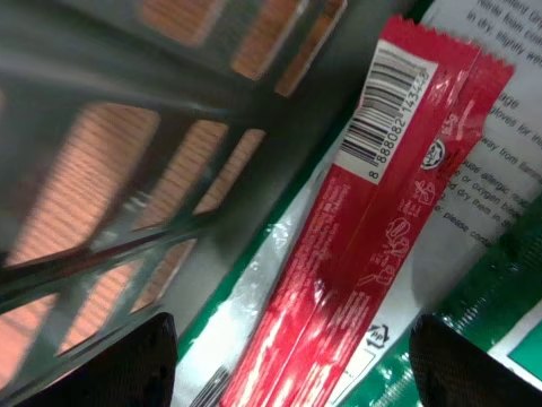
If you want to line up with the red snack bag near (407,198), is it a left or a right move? right
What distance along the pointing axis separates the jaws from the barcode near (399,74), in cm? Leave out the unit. 2.2
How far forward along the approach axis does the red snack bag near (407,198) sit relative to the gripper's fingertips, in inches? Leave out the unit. 0.5
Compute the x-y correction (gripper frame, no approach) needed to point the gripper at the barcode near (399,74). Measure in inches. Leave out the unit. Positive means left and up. [-1.1, 2.4]
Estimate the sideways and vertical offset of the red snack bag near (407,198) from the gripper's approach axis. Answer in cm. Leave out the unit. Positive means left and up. [-3.0, 3.3]
